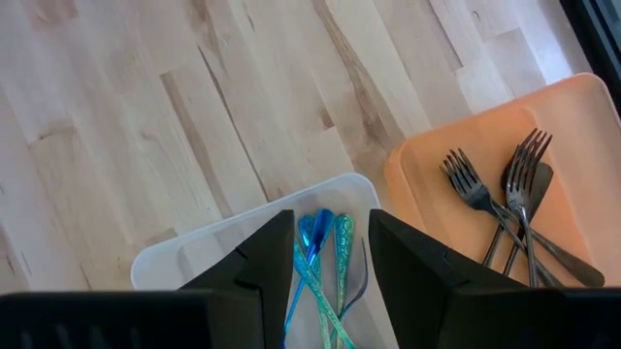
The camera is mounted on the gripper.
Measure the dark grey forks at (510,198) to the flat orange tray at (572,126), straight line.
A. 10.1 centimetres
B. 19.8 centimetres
A
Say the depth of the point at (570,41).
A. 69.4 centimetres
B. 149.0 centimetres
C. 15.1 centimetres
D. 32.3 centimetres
D
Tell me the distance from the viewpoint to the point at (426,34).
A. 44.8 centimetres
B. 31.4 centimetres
B
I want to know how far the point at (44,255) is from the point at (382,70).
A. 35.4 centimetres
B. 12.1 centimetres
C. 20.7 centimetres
A
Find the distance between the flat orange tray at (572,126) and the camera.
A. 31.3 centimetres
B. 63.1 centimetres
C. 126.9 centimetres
A
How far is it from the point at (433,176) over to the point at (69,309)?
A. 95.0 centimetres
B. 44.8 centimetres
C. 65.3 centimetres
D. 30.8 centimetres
D
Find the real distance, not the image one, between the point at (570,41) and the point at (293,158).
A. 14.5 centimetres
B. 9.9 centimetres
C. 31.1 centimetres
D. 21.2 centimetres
C
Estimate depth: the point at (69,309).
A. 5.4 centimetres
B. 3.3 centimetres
B
